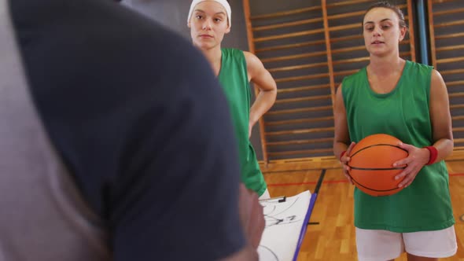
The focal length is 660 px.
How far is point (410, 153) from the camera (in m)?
2.493
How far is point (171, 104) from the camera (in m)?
1.198
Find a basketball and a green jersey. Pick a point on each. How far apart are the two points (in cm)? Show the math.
Basketball: at (377, 164), depth ≈ 252.5 cm
Green jersey: at (408, 130), depth ≈ 258.9 cm
Difference across the image ≈ 19.2 cm
Depth difference = 258.9 - 252.5 = 6.4 cm
Distance = √(difference across the image² + depth difference²) = √(19.2² + 6.4²) = 20.2 cm
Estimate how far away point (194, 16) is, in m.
2.765
